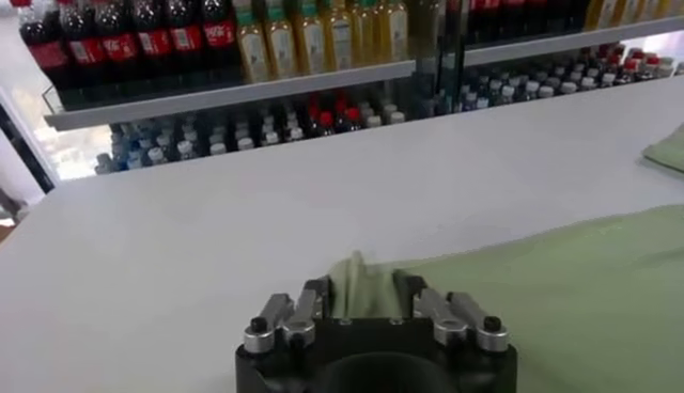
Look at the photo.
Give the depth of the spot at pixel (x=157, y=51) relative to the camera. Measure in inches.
28.0in.

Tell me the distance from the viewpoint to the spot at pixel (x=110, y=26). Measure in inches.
26.5in.

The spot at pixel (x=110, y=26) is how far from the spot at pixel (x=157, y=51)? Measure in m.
0.088m.

